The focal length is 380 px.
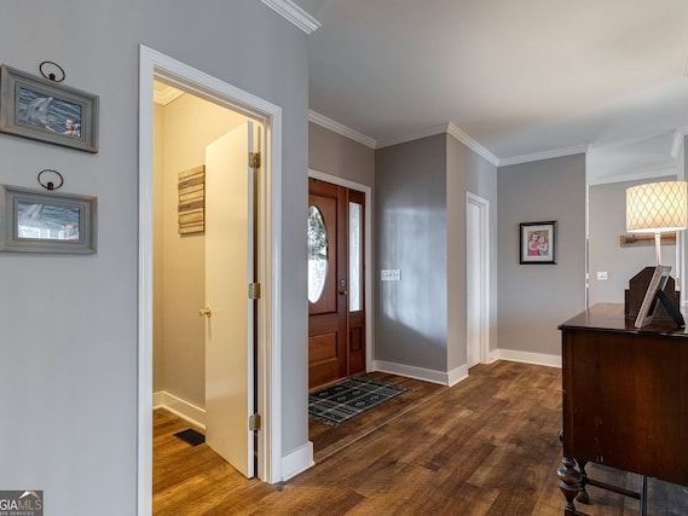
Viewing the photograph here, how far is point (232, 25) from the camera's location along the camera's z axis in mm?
1885

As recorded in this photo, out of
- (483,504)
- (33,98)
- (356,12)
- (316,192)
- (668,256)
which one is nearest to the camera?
(33,98)

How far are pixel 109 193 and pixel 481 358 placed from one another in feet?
14.5

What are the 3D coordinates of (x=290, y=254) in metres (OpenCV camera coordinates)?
(-0.31, -0.02, 2.20)

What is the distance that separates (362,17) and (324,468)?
2.68 metres

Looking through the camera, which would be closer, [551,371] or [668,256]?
[551,371]

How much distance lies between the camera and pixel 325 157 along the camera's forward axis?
3834 mm

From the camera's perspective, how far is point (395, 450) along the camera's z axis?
246cm

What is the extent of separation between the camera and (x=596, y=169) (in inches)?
216

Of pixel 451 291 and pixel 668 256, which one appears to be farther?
pixel 668 256

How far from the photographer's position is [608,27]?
88.8 inches

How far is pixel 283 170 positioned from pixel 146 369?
4.00 feet

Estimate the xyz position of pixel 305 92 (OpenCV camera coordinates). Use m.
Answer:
(-0.23, -1.00, 2.29)

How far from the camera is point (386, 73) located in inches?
112

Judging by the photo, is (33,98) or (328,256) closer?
(33,98)

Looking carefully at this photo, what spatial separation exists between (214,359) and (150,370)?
93 centimetres

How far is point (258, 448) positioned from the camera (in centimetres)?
214

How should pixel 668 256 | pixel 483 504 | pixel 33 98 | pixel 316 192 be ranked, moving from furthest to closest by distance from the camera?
pixel 668 256, pixel 316 192, pixel 483 504, pixel 33 98

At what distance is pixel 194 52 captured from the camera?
5.63 ft

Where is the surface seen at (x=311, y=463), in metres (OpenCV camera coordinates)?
(-0.19, 1.23, 2.26)

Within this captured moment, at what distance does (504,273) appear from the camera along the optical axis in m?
4.90

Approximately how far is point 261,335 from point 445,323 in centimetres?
228

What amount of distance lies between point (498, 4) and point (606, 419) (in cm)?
215
